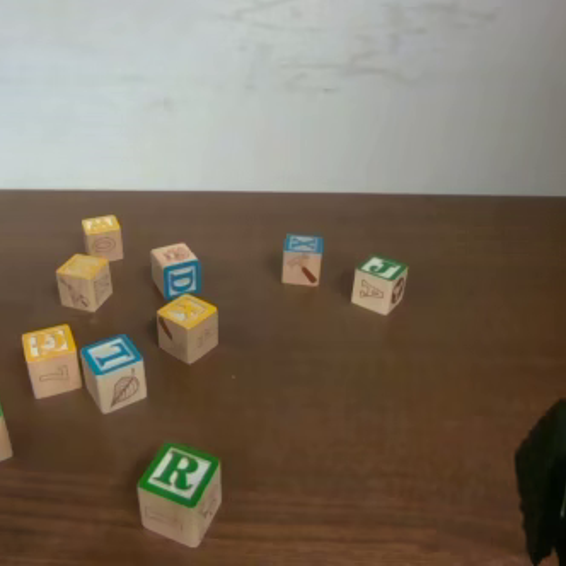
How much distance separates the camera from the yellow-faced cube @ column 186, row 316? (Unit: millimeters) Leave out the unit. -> 369
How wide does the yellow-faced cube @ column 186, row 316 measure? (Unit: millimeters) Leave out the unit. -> 41
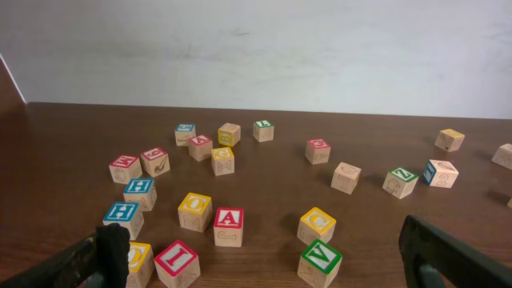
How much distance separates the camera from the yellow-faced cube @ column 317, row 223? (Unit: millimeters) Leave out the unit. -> 286
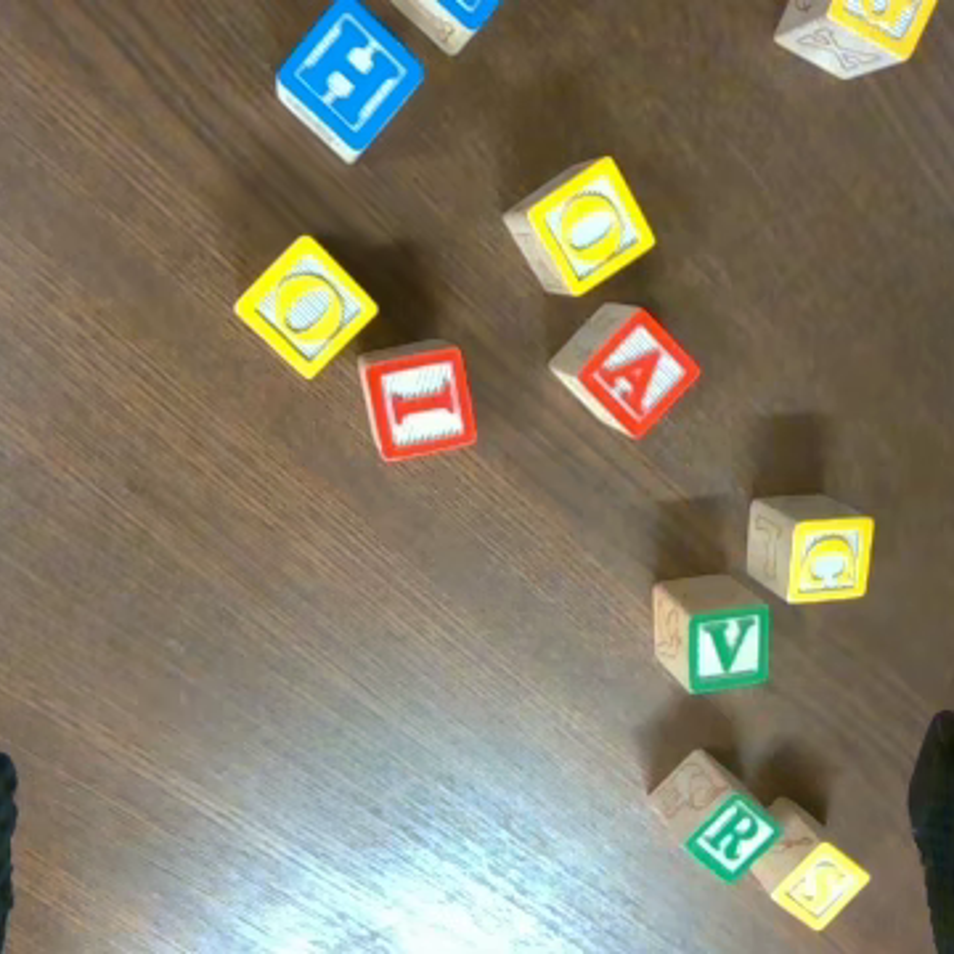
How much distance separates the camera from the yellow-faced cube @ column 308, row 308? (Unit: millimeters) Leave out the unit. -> 248
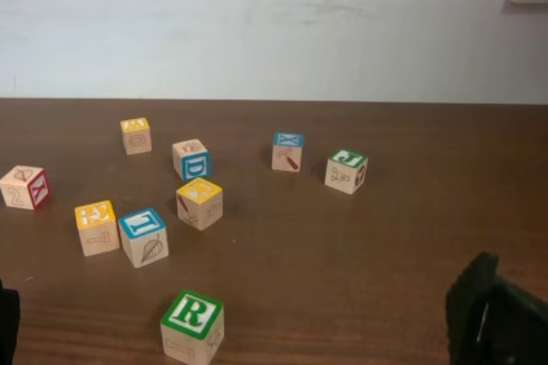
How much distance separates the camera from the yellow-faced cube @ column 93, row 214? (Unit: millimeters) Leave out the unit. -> 347
